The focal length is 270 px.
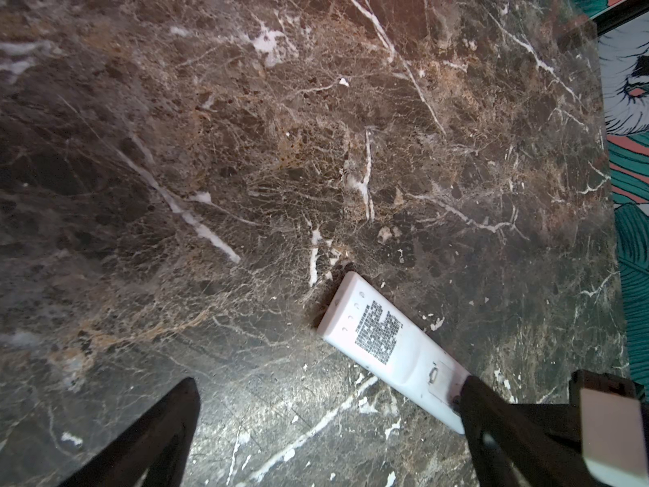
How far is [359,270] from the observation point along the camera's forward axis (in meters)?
0.222

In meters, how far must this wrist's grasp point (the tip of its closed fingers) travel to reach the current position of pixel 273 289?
0.098

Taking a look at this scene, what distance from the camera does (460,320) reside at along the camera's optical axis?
11.13 inches

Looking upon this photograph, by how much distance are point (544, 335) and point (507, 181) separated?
0.672ft

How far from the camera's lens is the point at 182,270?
0.520 ft

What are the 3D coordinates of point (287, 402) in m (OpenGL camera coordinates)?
(-0.025, -0.100, -0.188)

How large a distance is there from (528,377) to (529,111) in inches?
13.21

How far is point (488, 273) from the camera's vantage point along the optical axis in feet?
1.021

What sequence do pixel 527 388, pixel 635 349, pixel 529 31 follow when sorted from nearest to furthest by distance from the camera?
pixel 527 388
pixel 529 31
pixel 635 349

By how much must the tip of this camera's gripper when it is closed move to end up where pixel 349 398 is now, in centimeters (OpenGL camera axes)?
(1.9, -6.3, -11.7)

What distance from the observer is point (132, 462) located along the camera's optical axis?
0.065m

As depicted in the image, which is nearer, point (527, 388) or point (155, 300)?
point (155, 300)

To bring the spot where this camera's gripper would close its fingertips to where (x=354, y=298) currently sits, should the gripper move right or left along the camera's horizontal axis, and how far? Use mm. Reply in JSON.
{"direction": "right", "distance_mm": 21}

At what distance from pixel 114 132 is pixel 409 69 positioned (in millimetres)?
247

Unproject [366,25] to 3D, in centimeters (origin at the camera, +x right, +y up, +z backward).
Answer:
(3.7, 17.9, -23.4)

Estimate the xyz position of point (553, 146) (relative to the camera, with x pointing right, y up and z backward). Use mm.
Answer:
(353, 140, -412)

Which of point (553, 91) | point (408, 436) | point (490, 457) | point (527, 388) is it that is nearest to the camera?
point (490, 457)

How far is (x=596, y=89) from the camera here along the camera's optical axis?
1.720 ft

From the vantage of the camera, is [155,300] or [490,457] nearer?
[490,457]

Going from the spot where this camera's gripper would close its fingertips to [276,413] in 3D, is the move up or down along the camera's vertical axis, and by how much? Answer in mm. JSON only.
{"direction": "down", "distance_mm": 57}

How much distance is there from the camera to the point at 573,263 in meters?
0.431

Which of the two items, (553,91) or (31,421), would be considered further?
(553,91)

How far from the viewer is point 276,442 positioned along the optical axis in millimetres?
183

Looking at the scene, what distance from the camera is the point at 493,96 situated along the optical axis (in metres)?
0.332

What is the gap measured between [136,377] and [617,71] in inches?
36.75

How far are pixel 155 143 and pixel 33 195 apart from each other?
0.190 feet

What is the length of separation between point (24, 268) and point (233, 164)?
0.109 metres
